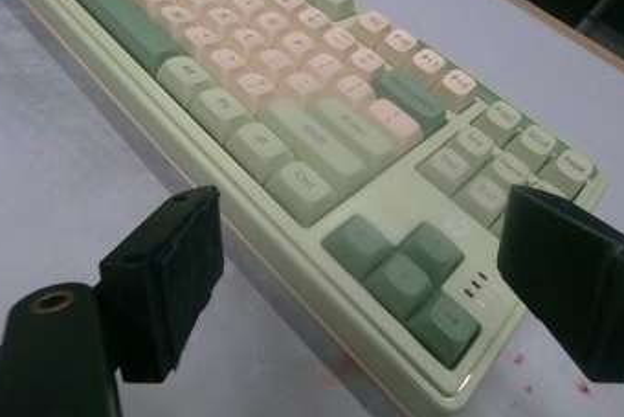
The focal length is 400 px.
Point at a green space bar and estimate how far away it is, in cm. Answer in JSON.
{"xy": [151, 46], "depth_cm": 16.7}
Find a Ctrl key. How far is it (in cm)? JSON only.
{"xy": [296, 186], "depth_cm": 14.1}
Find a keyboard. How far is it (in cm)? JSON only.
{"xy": [364, 151], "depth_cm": 15.9}
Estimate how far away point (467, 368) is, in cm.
12.3
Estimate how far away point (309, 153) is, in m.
0.154
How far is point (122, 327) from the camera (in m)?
0.067
